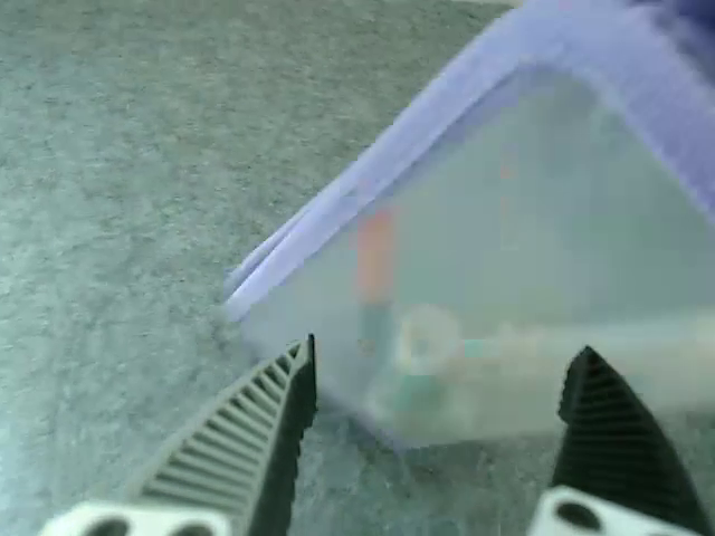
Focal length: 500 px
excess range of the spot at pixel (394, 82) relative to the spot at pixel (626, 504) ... 31.9 centimetres
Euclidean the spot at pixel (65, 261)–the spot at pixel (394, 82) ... 27.4 centimetres
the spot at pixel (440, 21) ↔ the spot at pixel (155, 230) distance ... 31.1 centimetres
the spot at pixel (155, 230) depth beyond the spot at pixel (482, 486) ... 4.2 centimetres
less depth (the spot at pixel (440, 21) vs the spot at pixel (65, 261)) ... the spot at pixel (65, 261)
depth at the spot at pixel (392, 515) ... 26.4 centimetres
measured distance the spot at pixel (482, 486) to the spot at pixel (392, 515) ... 5.2 centimetres
